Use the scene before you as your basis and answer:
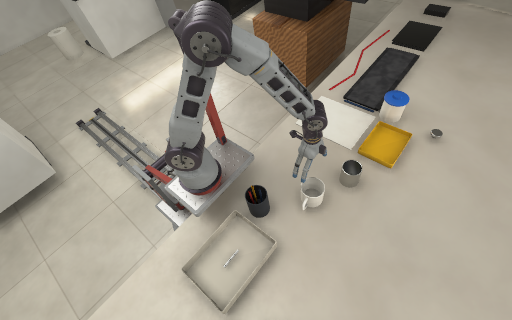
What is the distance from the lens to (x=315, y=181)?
1055 mm

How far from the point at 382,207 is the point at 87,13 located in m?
3.81

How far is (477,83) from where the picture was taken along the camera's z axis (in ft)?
4.44

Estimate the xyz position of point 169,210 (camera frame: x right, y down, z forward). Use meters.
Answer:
(-0.582, 0.340, 1.704)

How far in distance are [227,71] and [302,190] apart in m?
2.37

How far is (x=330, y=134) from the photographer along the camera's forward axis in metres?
1.27

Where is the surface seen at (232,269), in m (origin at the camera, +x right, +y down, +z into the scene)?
(-0.088, 0.412, 0.953)

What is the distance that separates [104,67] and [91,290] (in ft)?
9.69

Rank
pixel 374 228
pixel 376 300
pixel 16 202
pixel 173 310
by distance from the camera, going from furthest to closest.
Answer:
pixel 16 202, pixel 374 228, pixel 173 310, pixel 376 300

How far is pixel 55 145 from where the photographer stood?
267.0 centimetres

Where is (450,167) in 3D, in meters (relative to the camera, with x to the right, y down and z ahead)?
(0.833, 0.032, 1.085)

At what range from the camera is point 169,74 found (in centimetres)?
317.9

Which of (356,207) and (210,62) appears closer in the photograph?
(210,62)

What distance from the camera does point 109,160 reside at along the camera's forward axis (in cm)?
243.8

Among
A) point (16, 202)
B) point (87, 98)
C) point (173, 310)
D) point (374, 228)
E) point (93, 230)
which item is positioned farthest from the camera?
point (87, 98)

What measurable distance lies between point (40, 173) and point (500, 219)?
2991 mm

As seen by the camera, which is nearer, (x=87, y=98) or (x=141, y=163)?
(x=141, y=163)

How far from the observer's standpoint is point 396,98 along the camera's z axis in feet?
3.90

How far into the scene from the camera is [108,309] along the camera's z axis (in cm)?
93.0

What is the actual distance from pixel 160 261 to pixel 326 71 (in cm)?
254.7

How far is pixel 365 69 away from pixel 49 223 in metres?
2.67

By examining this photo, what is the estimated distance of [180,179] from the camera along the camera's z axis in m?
0.95

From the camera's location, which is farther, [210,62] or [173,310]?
[173,310]
